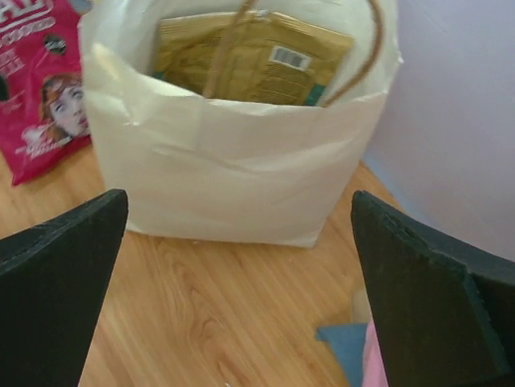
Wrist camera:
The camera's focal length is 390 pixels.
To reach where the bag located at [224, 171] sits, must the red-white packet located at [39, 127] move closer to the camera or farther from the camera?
closer
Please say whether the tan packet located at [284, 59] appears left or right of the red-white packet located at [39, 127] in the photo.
right
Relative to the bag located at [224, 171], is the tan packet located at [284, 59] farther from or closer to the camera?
farther
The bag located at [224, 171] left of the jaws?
yes
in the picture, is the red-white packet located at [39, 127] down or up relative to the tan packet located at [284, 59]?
down
